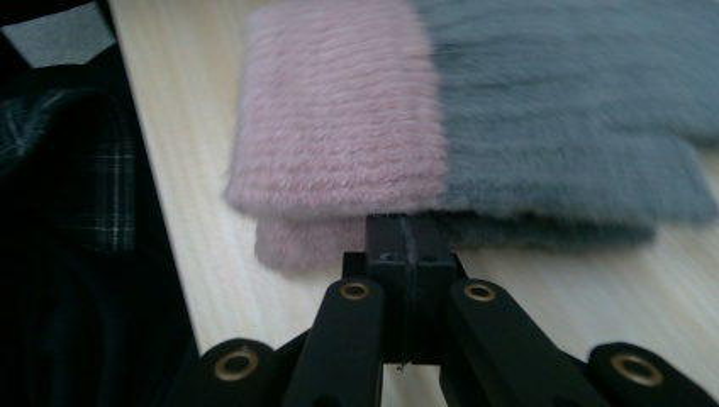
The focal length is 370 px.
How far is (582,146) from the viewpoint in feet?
0.351

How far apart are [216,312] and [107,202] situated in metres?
0.181

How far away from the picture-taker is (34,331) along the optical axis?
19.6 cm

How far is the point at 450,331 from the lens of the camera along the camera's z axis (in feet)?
0.235

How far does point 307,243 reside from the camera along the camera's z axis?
0.323ft

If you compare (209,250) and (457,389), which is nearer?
(457,389)

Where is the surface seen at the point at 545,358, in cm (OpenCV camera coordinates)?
(2.7, 2.2, 5.3)

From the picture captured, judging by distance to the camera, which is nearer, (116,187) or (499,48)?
(499,48)

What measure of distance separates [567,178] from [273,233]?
0.083 meters

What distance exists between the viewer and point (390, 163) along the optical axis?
0.353 feet

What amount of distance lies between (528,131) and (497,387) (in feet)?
0.269

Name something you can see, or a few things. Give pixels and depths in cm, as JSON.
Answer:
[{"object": "plaid sleeve", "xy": [68, 170], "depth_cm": 24.9}]

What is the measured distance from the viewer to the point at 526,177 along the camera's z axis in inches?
4.06

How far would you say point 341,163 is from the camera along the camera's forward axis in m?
0.108

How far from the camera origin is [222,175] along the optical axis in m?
0.144

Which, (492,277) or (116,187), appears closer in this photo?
(492,277)

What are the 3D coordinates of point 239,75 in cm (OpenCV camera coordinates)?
(-5.2, -5.6, 16.2)

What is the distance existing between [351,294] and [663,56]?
0.129 m
